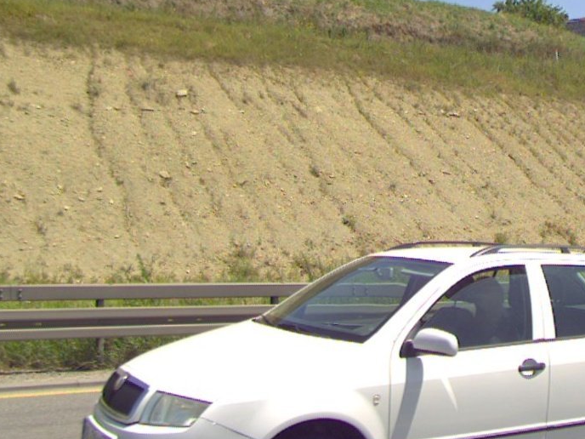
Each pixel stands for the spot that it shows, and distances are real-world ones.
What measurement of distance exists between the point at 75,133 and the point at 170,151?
5.70 ft

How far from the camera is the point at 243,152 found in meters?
17.6

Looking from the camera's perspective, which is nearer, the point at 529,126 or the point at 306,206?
the point at 306,206

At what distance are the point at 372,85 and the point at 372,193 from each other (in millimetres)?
5701

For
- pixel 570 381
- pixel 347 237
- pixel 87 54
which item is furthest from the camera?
pixel 87 54

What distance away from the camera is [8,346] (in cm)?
940

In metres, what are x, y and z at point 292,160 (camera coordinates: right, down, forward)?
(0.04, -1.19, 17.85)

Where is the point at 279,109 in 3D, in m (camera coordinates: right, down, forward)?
(-0.25, -2.46, 19.83)

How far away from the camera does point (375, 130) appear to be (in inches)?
794

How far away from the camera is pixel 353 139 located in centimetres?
1933

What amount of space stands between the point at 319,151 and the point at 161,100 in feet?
11.5

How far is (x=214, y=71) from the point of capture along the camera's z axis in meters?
20.7

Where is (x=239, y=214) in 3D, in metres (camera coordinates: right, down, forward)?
(-0.92, -0.09, 15.73)

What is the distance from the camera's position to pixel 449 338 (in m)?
4.43

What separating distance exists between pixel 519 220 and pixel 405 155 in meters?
3.11

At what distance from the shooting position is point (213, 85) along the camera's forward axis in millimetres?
19949

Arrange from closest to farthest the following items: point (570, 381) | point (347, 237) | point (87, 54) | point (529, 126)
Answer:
point (570, 381) < point (347, 237) < point (87, 54) < point (529, 126)

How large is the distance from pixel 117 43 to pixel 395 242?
8.47 metres

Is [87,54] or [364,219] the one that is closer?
[364,219]

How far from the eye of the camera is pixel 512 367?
442 centimetres

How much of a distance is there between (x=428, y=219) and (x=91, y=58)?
8.28 meters

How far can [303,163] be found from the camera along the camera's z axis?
18.0 meters

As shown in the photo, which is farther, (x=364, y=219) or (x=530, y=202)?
(x=530, y=202)
